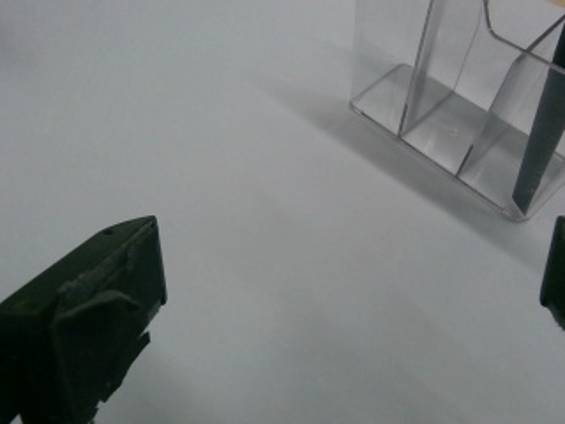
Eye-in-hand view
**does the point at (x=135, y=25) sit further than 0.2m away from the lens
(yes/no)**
Yes.

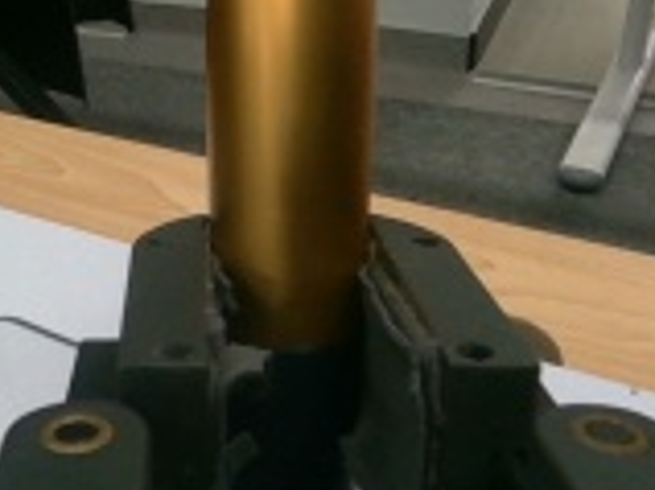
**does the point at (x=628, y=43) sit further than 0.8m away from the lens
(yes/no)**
Yes.

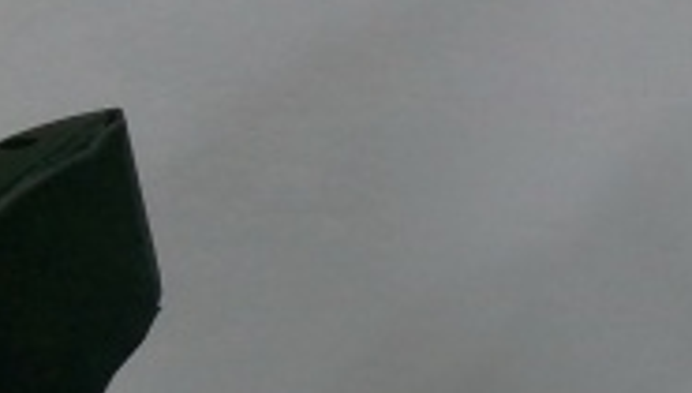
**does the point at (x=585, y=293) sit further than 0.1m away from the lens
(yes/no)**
Yes.

